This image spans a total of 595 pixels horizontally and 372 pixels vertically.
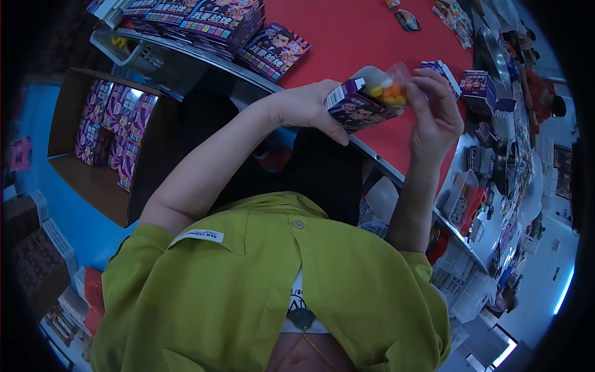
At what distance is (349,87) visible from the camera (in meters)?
0.171

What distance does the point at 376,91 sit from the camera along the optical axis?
0.577 ft

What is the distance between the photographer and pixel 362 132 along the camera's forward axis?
1.189 meters

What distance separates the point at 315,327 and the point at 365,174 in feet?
2.599

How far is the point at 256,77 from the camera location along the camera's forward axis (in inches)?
10.65

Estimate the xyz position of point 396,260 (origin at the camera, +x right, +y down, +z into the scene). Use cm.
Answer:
(13.2, 9.6, 20.7)

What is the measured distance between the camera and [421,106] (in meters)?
0.155

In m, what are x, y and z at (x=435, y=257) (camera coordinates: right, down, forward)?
(0.908, 0.455, 0.909)

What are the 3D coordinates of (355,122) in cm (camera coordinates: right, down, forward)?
(8.0, -8.4, 23.1)

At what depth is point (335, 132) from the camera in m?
0.218

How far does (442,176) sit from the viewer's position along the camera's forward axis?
38.6 cm

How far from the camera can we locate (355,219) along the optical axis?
0.434 m

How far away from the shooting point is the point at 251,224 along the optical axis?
193 millimetres

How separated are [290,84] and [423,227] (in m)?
0.323
